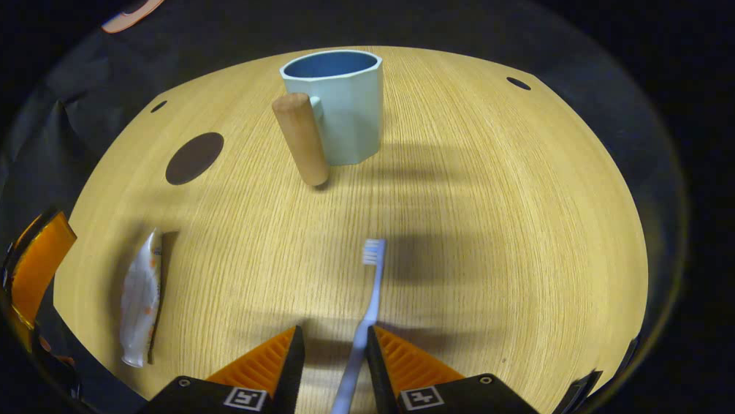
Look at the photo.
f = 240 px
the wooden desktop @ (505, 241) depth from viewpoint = 7 inches
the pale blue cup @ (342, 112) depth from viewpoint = 6 inches
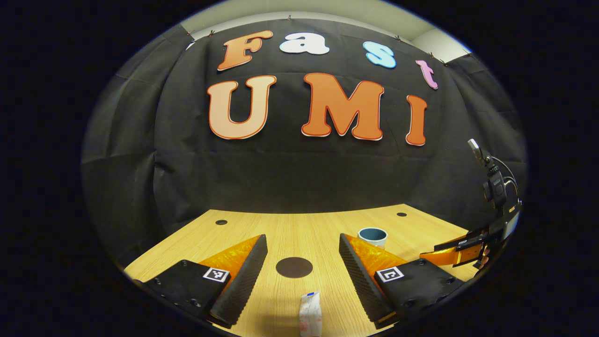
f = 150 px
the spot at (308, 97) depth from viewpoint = 20 inches
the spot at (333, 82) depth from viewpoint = 19 inches
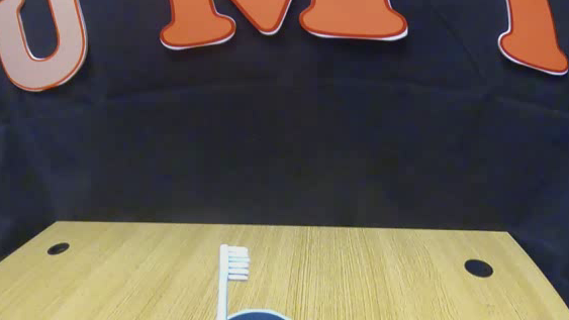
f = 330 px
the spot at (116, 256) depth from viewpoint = 20 inches
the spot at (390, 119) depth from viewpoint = 19 inches
